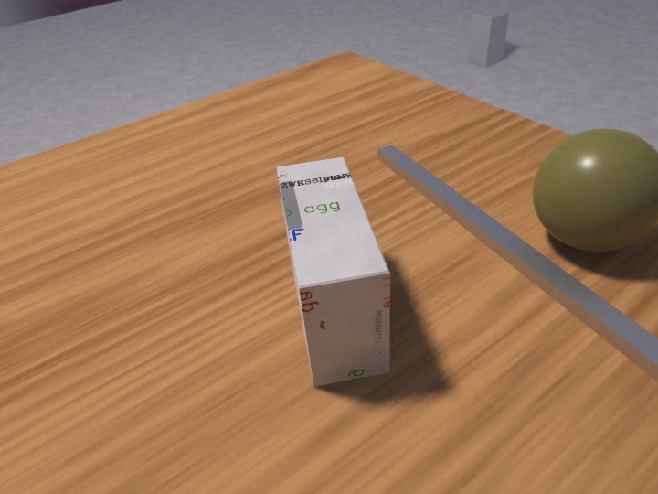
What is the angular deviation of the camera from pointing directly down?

~51 degrees.

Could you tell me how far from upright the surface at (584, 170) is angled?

~42 degrees.

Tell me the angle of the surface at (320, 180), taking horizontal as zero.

~0 degrees.

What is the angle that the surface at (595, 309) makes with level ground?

~1 degree.

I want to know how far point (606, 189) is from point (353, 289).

~14.3 cm.

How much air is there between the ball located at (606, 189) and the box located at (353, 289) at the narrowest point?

~10.2 cm.

